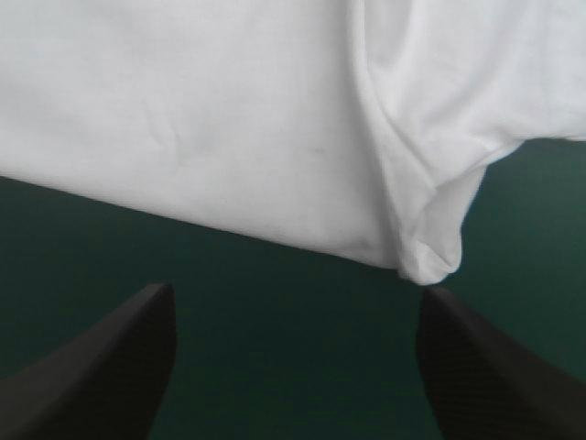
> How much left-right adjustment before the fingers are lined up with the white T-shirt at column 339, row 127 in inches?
0.6 inches right
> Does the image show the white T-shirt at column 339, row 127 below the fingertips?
no
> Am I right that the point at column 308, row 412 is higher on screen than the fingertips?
no
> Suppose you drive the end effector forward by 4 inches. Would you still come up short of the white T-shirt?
no
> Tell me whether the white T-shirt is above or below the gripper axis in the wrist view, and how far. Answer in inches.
1.5 inches up
